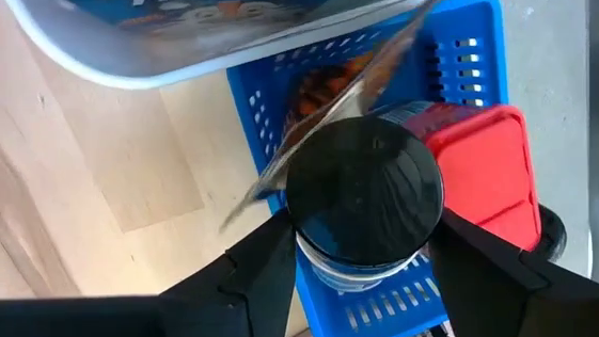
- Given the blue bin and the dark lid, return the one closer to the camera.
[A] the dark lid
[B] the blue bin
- A
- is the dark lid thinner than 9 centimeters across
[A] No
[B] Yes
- B
